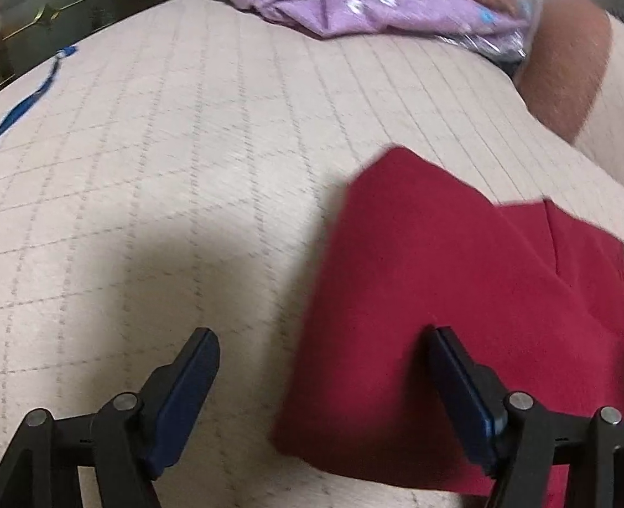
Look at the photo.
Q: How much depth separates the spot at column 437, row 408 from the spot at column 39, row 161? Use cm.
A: 6.9 centimetres more distance.
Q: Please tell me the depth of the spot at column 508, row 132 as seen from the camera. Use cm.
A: Its depth is about 29.0 centimetres.
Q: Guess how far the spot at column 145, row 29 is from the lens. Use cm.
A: 30.6 centimetres.
